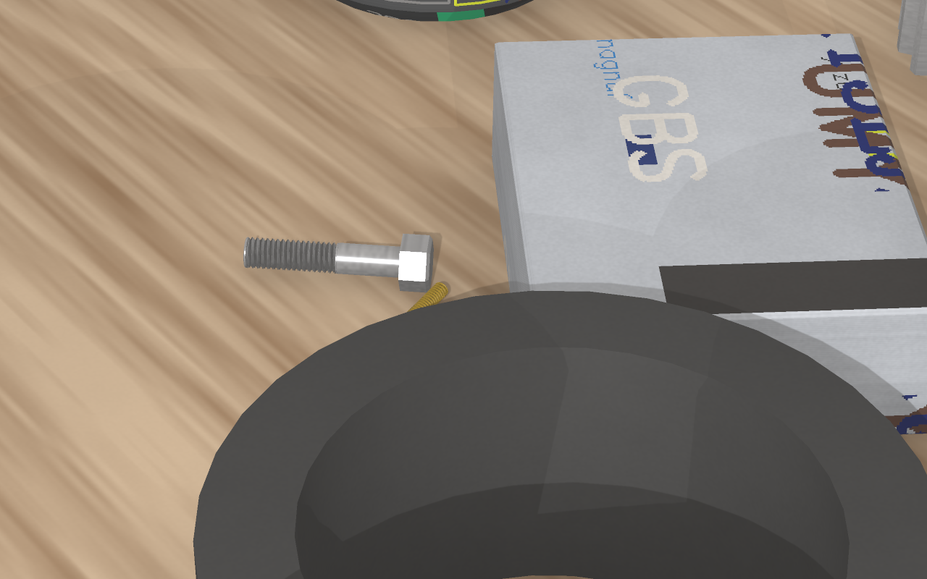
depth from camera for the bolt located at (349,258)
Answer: approximately 444 mm
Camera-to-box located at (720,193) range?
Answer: approximately 425 mm
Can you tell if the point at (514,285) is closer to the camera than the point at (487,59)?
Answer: yep
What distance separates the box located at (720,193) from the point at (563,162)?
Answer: approximately 29 mm
